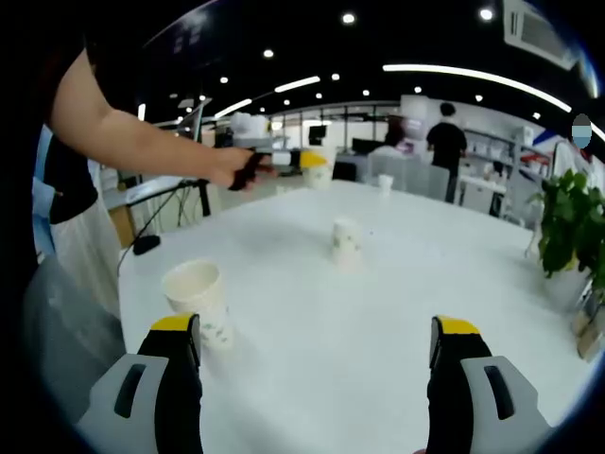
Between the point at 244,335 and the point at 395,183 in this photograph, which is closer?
the point at 244,335

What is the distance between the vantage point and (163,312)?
0.800 ft

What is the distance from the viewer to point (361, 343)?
22.5 cm

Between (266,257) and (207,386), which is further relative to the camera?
(266,257)

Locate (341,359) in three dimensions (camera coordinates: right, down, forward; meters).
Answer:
(0.035, 0.158, 0.204)

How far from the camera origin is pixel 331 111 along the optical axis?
5592mm

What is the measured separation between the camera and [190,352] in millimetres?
67

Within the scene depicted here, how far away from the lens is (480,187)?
1840 mm

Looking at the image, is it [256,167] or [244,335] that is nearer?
[244,335]

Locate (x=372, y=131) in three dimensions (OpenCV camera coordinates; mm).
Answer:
(1752, -2853, 5201)

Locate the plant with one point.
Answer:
(567, 222)

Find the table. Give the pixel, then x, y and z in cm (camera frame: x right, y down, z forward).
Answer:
(378,322), at (9.5, 13.4, 25.7)

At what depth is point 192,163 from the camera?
29.5 centimetres

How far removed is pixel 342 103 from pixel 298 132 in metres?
1.72

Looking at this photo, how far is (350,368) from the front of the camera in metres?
0.19

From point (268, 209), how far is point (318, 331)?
53.8 centimetres

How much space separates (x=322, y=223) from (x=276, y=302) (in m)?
0.33

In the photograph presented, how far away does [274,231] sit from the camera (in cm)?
54.3

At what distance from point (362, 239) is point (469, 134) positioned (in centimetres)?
488.9
